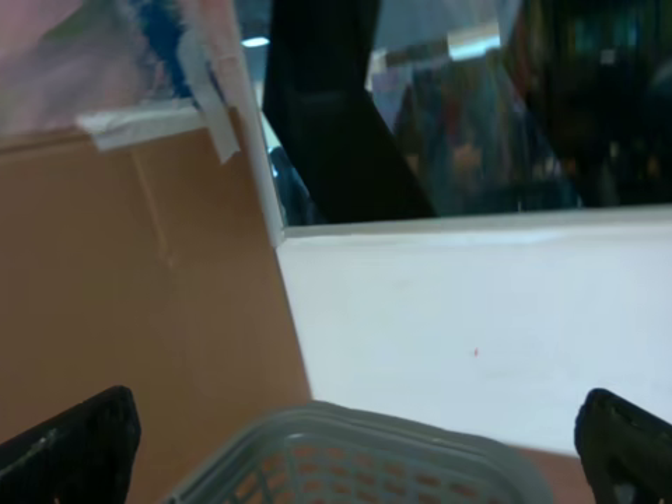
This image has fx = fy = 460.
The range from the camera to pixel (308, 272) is 33.3 inches.
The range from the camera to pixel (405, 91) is 26.7 inches.
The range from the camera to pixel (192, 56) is 27.1 inches.
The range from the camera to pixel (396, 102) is 27.1 inches.
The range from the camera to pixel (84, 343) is 21.5 inches.
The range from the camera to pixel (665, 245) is 21.4 inches.
